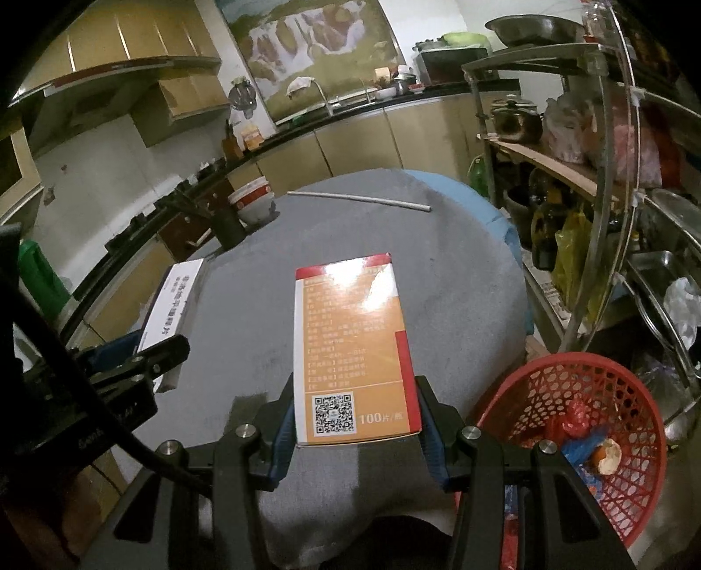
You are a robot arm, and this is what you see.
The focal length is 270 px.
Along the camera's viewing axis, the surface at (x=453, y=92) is 108cm out.
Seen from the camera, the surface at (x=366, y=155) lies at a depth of 140cm.
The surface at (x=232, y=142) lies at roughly 169cm from the camera.
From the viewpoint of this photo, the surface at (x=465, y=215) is 34cm away.
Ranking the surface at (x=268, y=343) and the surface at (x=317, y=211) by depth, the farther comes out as the surface at (x=317, y=211).
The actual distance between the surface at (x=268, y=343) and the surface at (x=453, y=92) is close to 162cm.
